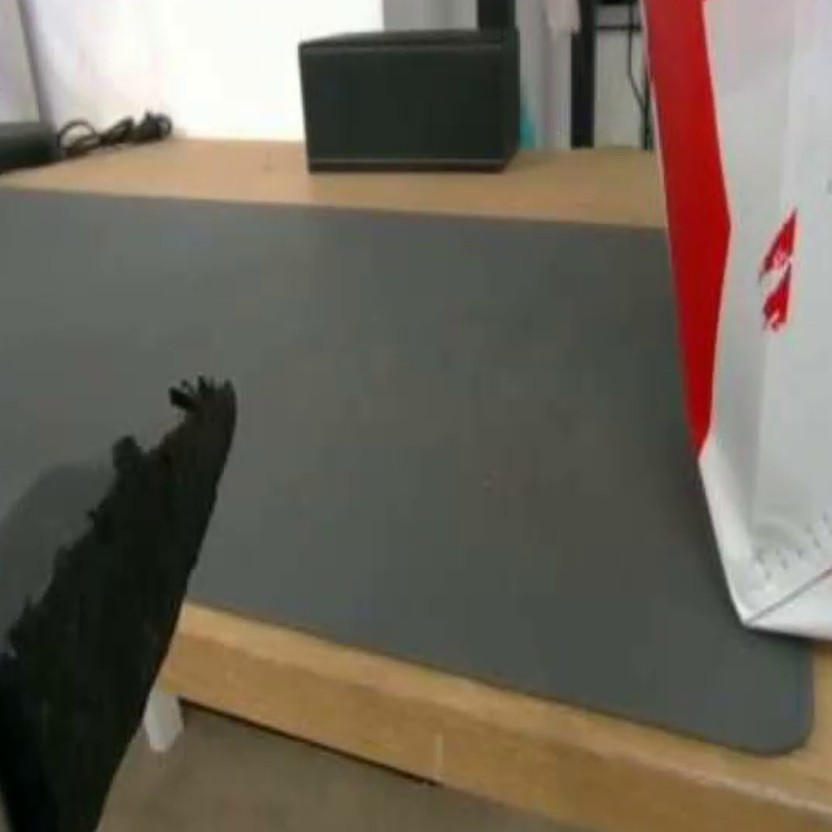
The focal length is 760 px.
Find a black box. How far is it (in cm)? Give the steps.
Position in the image: (403, 98)
Opposite edges: (303, 103), (519, 99)
Apparent size = sqrt((519 - 303)^2 + (103 - 99)^2) = 216 px
True size: about 21.3 cm
Distance from the camera = focal length * true size / apparent size = 760 * 21.3 / 216 = 74.9 cm
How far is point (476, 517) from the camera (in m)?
0.310
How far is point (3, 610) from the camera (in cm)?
7.7
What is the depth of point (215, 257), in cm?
57.4
